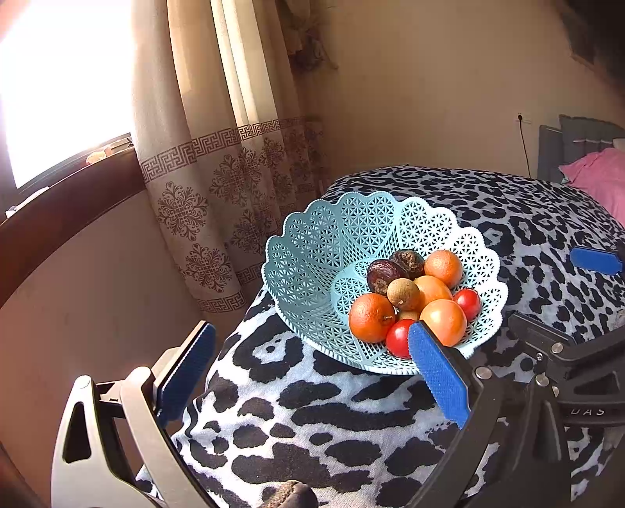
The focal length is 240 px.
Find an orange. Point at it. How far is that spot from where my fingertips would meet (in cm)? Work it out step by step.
Where the fingertips would meet: pixel (309, 319), depth ≈ 13.1 cm
Orange: pixel (372, 313), depth ≈ 17.0 cm
Ahead = object depth - fingertip depth = 17.0 - 13.1 = 3.9 cm
Right of the fingertips ≈ 4.6 cm
Down from the fingertips ≈ 0.7 cm
Total distance = sqrt(ahead^2 + right^2 + down^2) = sqrt(3.9^2 + 4.6^2 + 0.7^2) = 6.1 cm
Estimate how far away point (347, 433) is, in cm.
11.9
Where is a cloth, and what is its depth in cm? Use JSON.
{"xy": [281, 411], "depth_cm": 13.6}
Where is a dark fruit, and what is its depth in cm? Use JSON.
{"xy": [383, 272], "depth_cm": 20.2}
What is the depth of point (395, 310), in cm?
19.3
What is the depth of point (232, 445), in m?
0.12
